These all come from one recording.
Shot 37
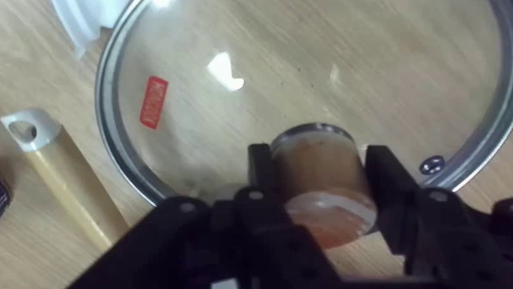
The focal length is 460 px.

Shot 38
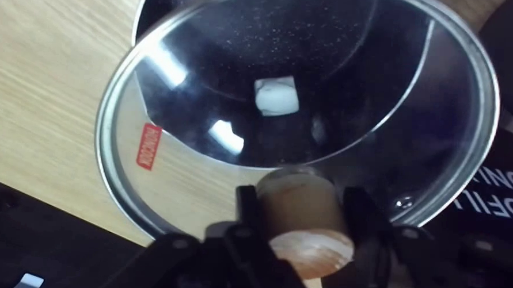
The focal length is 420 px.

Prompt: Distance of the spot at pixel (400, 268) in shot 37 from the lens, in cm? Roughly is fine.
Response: 40

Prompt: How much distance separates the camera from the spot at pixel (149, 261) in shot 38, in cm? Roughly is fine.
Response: 11

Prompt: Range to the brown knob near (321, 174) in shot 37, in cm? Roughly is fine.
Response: 16

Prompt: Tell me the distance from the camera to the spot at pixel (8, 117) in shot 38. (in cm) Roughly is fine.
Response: 34

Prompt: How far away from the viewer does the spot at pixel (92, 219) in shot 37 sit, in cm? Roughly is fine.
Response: 28

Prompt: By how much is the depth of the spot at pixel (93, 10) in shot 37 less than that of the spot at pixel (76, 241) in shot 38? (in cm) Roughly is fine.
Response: 126

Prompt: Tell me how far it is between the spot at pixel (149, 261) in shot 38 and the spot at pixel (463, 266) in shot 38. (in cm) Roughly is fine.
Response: 9

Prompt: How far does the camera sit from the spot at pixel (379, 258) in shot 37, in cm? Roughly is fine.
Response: 40

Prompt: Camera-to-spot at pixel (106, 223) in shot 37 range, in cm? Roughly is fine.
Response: 28

